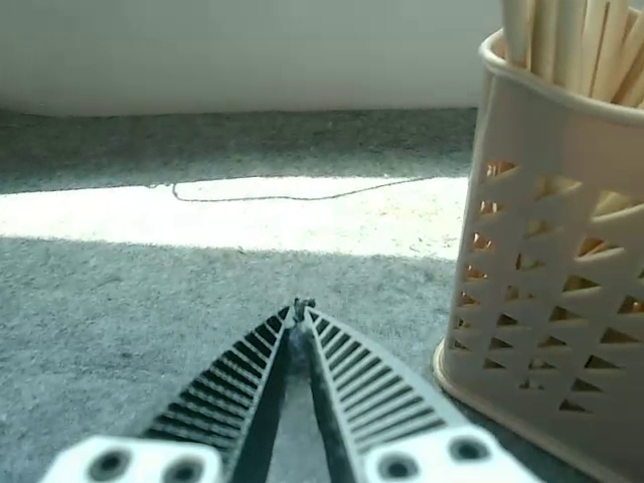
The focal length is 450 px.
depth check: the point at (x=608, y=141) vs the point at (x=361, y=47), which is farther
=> point at (x=361, y=47)
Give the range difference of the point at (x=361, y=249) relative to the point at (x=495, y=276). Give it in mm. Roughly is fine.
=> 134
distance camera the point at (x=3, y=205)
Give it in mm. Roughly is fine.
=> 360
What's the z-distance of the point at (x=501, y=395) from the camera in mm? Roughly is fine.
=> 198
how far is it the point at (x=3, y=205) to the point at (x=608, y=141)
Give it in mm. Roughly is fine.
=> 406
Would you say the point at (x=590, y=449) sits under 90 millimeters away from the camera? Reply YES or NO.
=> NO
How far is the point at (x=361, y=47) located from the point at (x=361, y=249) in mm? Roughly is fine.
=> 213
